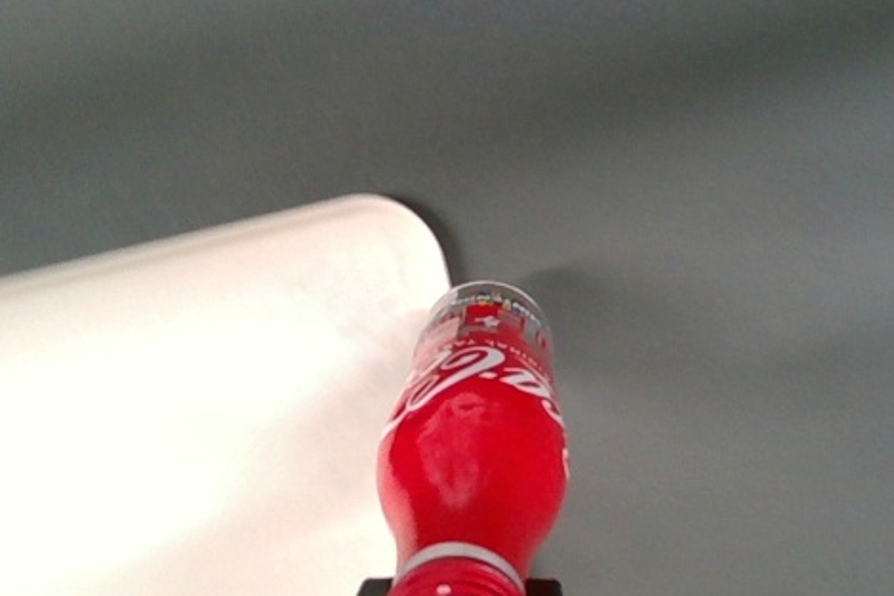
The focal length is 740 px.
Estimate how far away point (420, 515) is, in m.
0.158
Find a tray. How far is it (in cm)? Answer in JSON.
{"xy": [128, 465], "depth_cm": 35.3}
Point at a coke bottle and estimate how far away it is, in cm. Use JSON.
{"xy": [473, 465], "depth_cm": 16.5}
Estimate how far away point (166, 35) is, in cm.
31.3
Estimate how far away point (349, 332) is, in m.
0.340
